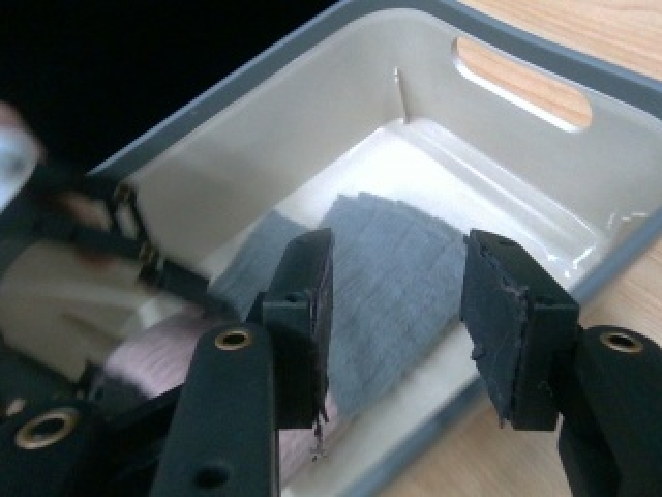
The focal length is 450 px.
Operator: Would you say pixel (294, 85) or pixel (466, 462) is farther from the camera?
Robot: Pixel (294, 85).
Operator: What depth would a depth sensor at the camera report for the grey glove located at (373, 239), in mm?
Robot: 240 millimeters.
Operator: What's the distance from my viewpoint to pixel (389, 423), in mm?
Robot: 205 millimeters.
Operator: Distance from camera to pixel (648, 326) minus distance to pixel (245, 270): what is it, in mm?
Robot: -71 millimeters.
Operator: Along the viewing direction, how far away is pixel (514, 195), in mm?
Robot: 245 millimeters.
